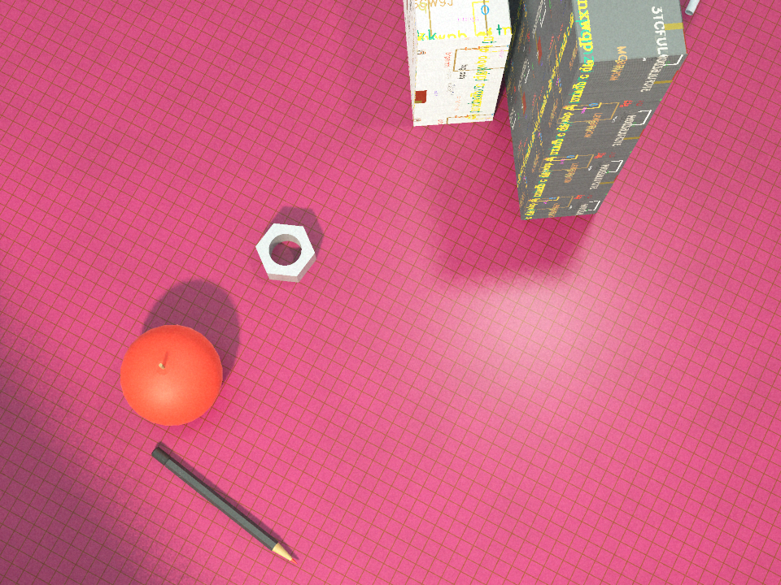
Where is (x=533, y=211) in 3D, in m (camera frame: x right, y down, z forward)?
(0.107, -0.060, 0.923)

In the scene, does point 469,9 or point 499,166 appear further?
point 499,166

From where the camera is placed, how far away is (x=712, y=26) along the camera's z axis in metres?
0.979

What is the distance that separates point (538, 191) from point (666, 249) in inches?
5.11

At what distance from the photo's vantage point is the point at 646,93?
705mm

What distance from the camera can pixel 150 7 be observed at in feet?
3.223

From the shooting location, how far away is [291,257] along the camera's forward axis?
0.937 meters

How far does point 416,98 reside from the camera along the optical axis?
90.4cm

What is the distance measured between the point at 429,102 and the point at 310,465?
0.281 m

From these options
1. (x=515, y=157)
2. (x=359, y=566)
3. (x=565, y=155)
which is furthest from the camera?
(x=515, y=157)

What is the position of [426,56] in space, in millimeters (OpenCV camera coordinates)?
(24, -159, 831)

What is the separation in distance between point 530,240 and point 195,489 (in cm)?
31.1

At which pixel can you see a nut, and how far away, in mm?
(281, 236), 925 mm

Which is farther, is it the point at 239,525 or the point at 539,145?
the point at 239,525

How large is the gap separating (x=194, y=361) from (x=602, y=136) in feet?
1.040

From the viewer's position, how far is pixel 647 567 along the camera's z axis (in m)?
0.887

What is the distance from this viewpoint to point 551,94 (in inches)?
29.62

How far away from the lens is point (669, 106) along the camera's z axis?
0.964m
